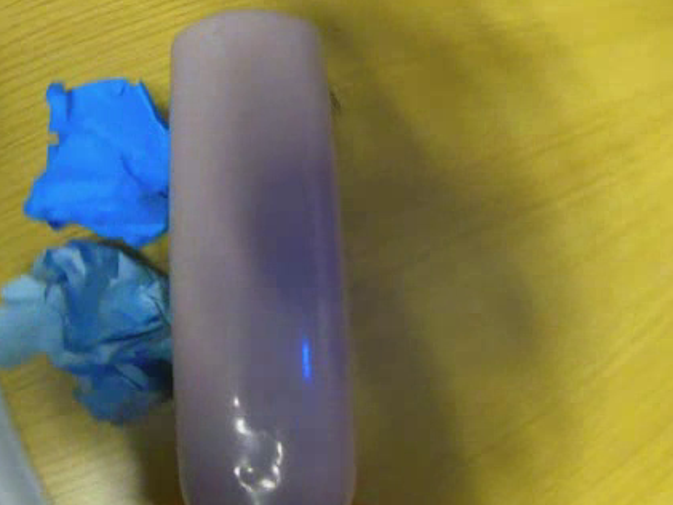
Query: How far off is the spot at pixel (x=489, y=87) from whoever took this picture?
(1) 16.1 cm
(2) 34.1 cm
Result: 1
Query: what is distance of the spot at pixel (x=473, y=347) to the camera
(1) 15.0 cm
(2) 29.9 cm
(3) 59.9 cm
Result: 1
Query: Give me the range from the camera to the spot at pixel (x=505, y=155).
(1) 22.7 cm
(2) 11.1 cm
(3) 7.7 cm
(4) 15.9 cm
Result: 4
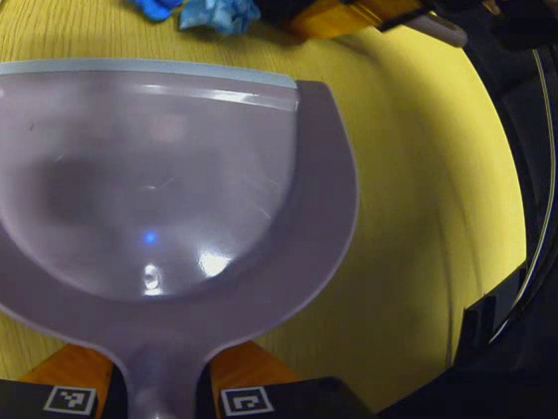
Query: How far off is the mauve dustpan at (x=145, y=191) from whoever took this picture?
(1) 4.1 cm
(2) 13.4 cm
(3) 6.1 cm
(4) 9.1 cm
Result: 2
Query: what is distance of the spot at pixel (x=180, y=39) to the camera
(1) 10.3 cm
(2) 27.8 cm
(3) 16.9 cm
Result: 3
Query: Give me the range from the camera to the spot at pixel (x=81, y=293).
(1) 11.0 cm
(2) 5.2 cm
(3) 48.8 cm
(4) 23.2 cm
Result: 1
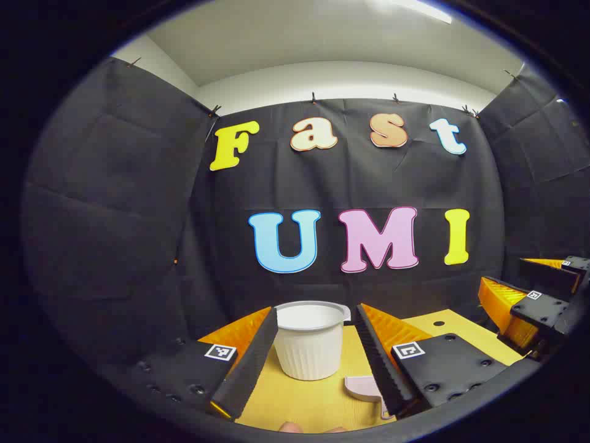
Query: How far off is the spot at pixel (x=414, y=109) from whoever took this picture?
(1) 160.5 cm
(2) 277.0 cm
(3) 93.0 cm
(4) 478.1 cm
Result: 3
Query: what is distance of the bin at (x=310, y=339) to the camera
(1) 15.3 cm
(2) 38.5 cm
(3) 24.2 cm
Result: 2
Query: Give me the range from the camera to the spot at pixel (x=238, y=171).
(1) 96.9 cm
(2) 175.3 cm
Result: 1
